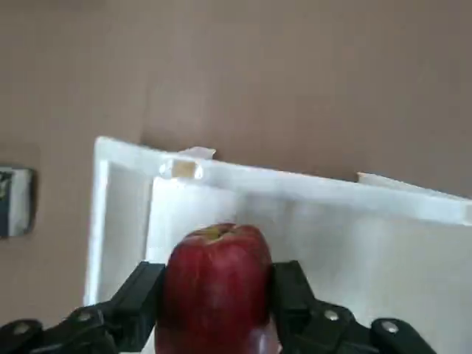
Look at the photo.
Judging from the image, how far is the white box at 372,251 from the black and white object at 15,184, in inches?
11.5
